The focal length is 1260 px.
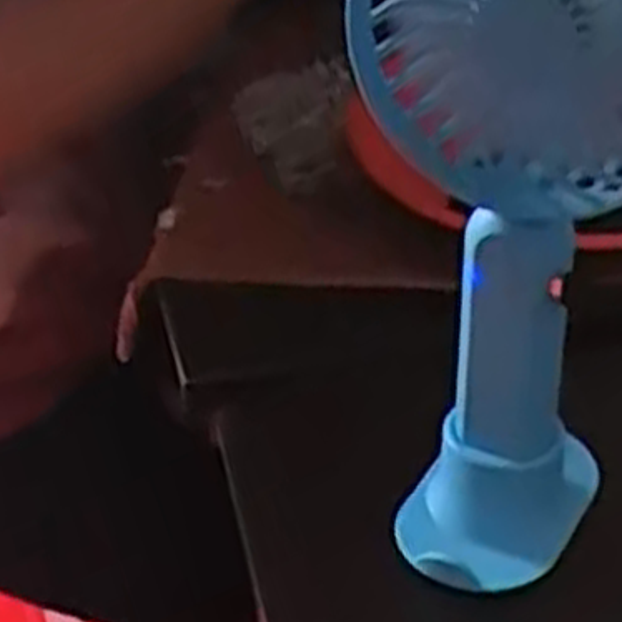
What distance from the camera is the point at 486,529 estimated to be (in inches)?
16.55

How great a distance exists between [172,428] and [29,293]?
0.134m

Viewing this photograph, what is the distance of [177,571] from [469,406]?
1.628 feet

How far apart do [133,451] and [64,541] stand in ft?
0.317

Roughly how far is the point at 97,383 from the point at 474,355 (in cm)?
42.6

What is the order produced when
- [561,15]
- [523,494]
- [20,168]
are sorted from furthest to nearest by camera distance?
[20,168], [523,494], [561,15]

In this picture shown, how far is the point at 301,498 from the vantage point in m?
0.667

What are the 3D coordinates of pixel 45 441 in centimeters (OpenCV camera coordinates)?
(-17.1, 8.4, 80.3)

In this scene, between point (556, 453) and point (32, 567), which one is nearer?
point (556, 453)

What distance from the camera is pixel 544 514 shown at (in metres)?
0.415

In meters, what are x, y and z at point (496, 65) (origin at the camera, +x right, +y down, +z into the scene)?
(0.051, -0.068, 0.357)

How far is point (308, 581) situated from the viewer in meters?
0.682

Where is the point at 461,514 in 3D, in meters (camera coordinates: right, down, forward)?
(0.050, 0.068, 0.424)

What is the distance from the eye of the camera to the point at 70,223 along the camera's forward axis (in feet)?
2.611

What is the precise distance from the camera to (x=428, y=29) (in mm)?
371

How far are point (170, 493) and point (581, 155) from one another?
513mm

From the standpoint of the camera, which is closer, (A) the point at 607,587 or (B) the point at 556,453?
(B) the point at 556,453

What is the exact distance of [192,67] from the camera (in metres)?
0.736

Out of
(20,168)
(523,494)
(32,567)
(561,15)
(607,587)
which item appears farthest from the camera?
(32,567)

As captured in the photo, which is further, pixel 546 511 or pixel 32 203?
pixel 32 203

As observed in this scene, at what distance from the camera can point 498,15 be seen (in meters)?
0.344

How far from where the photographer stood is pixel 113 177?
76.9 cm

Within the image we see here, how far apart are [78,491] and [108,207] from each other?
7.57 inches
